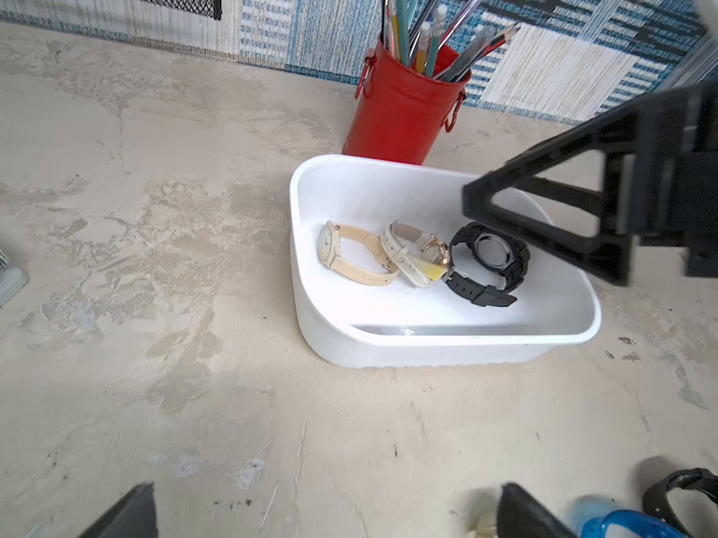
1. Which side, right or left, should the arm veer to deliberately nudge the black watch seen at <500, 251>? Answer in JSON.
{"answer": "right"}
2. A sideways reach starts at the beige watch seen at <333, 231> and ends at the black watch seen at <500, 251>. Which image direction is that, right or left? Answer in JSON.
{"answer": "right"}
